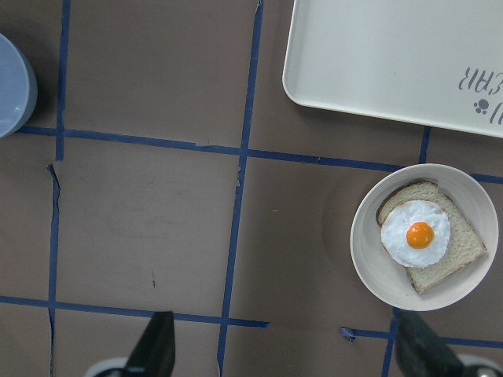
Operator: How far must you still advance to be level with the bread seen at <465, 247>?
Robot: Still 321 mm.
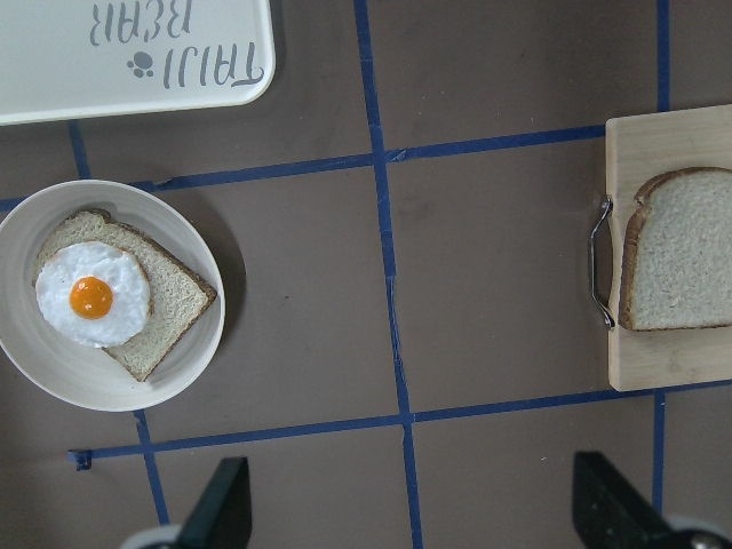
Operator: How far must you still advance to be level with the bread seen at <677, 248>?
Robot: Still 282 mm.
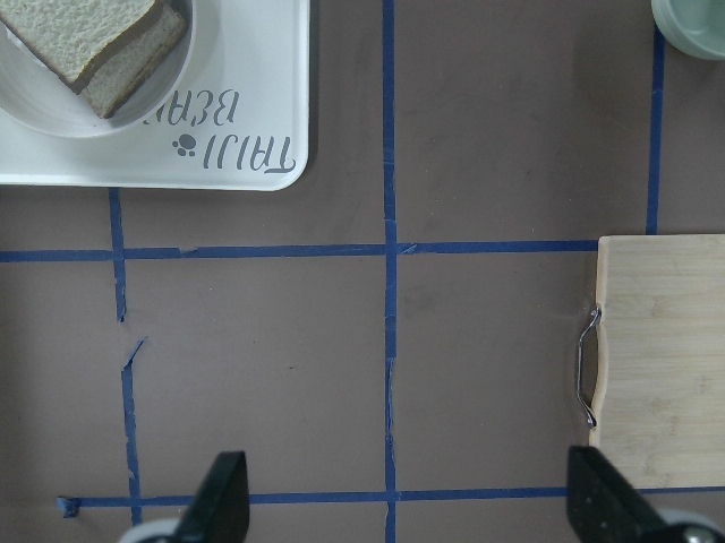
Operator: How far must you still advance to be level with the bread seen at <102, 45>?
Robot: Still 242 mm.
